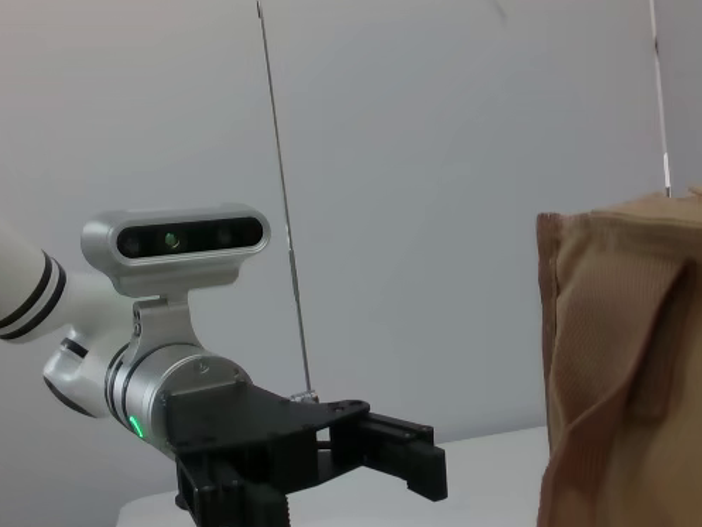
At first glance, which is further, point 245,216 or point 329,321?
point 329,321

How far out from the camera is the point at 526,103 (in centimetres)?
89.3

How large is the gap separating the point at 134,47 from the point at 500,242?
412 millimetres

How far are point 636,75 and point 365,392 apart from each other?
0.435 meters

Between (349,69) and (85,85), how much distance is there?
25.3cm

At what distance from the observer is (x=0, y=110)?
0.802m

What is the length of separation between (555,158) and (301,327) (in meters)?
0.318

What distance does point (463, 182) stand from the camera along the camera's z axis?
887 millimetres

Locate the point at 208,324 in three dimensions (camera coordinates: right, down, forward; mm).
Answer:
(-143, 61, 853)

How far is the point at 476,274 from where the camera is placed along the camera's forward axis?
2.943 feet

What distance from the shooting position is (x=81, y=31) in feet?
2.658

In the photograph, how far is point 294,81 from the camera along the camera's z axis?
0.847 m

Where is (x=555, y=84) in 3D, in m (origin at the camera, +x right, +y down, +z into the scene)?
(0.212, -0.185, 0.897)

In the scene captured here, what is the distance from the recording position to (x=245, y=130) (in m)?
0.843

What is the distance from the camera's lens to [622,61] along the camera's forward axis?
90.6 centimetres

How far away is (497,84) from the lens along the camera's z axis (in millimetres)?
886

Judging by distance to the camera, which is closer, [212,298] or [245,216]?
[245,216]

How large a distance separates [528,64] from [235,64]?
0.300m

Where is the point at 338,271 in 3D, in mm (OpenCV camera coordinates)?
(-13, 9, 869)

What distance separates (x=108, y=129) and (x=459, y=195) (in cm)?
35.4
